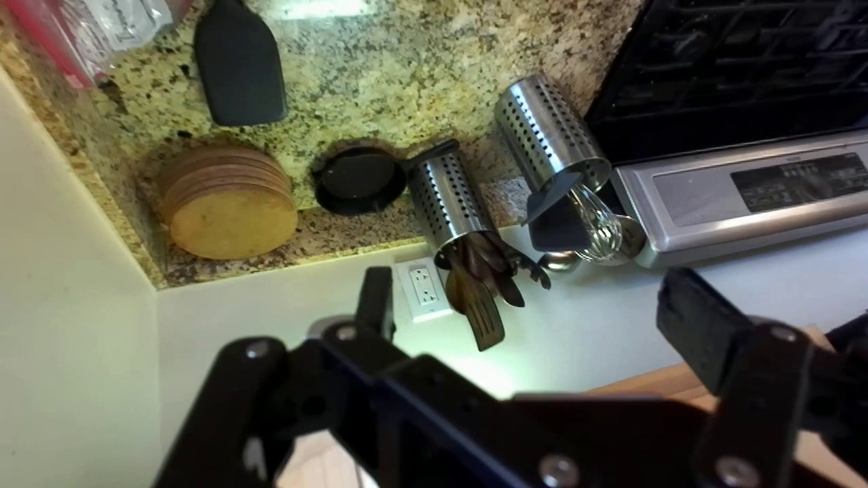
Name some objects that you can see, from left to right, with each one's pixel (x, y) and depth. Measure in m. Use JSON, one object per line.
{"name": "clear plastic bag", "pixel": [83, 37], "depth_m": 0.451}
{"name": "round wooden coaster", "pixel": [193, 160], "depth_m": 0.685}
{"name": "round wooden coaster", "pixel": [232, 221], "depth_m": 0.727}
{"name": "black spatula", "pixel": [237, 54], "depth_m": 0.591}
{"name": "small black pan", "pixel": [363, 180], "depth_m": 0.846}
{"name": "white electrical outlet", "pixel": [421, 283], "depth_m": 0.867}
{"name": "metal utensil holder", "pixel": [448, 208], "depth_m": 0.812}
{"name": "wooden slotted spatula", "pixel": [466, 295], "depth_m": 0.819}
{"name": "metal utensil holder", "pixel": [546, 137], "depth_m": 0.752}
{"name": "black spatula", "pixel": [559, 228], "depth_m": 0.688}
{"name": "metal whisk", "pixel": [603, 229], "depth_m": 0.762}
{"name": "stainless steel stove", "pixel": [725, 127], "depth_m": 1.022}

